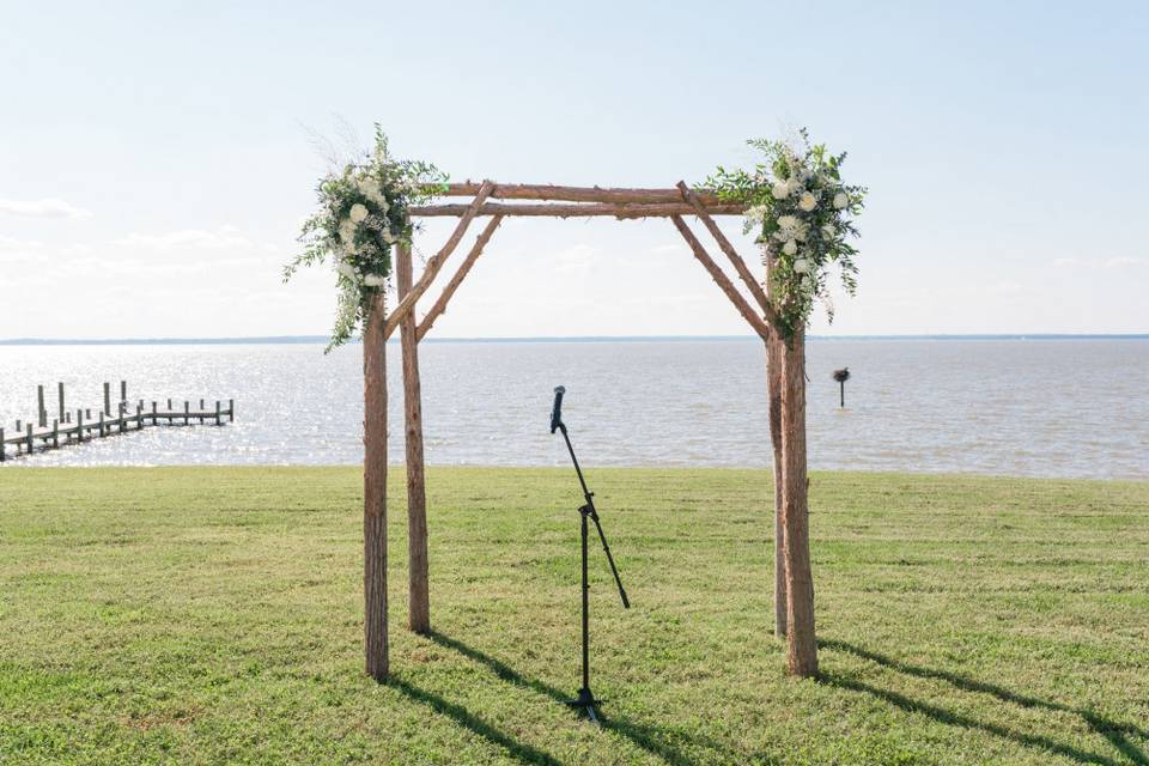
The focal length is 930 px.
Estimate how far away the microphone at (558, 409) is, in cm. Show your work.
Edge pixels: (559, 385), (554, 434)
True size across the line of sight ≈ 31.2 cm
Size in pixels = √((559 − 554)² + (434 − 385)²) = 49 px
Distance from the camera = focal length × true size ÷ size in pixels = 930 × 31.2 ÷ 49 = 592.2 cm
